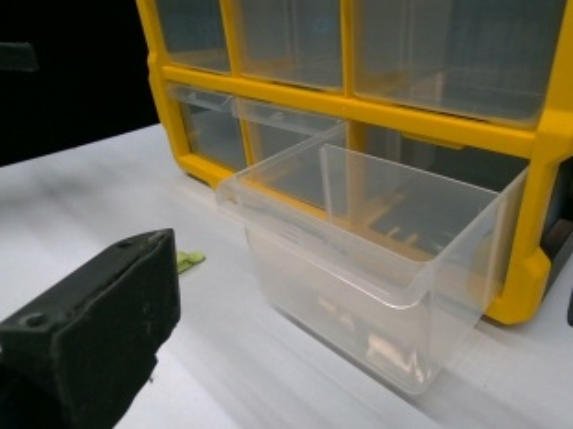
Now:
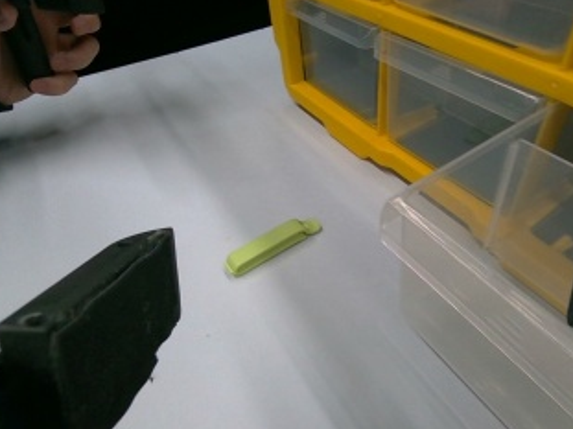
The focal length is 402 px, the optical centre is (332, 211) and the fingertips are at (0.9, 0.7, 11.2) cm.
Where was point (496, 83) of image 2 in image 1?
[312, 116]
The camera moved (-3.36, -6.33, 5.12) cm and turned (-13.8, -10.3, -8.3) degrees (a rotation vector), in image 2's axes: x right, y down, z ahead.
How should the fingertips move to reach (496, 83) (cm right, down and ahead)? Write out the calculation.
Match in image 1: (312, 116)
Lens distortion: small
Without the rotation = (312, 116) rotated by (13.8, 10.3, 8.3) degrees = (409, 7)
Parallax in x = 409 - 496 = -87 px
Pixels from centre = 409 - 332 = 77 px
Depth = (focal length * move right - pixels from centre * move ahead) / parallax = (402 * (-3.36) - 77 * 5.12) / (-87) = (-1350.72 - 394.24) / (-87) = -1744.96 / (-87) = 20.1 cm
Right of the camera = (x - centre x) * depth / focal length = (496 - 332) * 20.1 / 402 = 8.2 cm
Down from the camera = (y - centre y) * depth / focal length = (83 - 211) * 20.1 / 402 = -6.4 cm
Offset = (right, down, depth) - fingertips = (8.2, -6.4, 20.1) - (0.9, 0.7, 11.2) = (7.3, -7.1, 8.9) cm
Between the fingers? no
